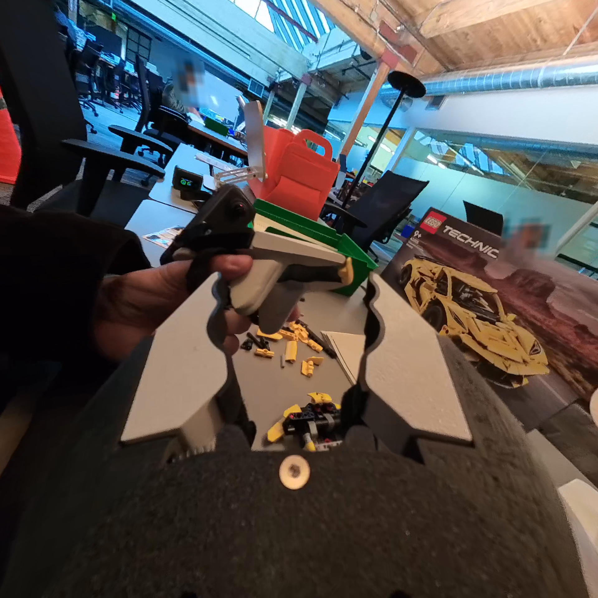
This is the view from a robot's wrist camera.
From the lens, point [596, 253] is about 130.2 in away.
The depth of point [294, 331] is 15.8 in.
Between point [582, 285] and point [231, 326], the nearer to the camera turns out to be point [231, 326].
Point [573, 146] sits deeper in the scene than point [576, 525], by 110.5 in.
The depth of point [126, 300] is 7.8 in.
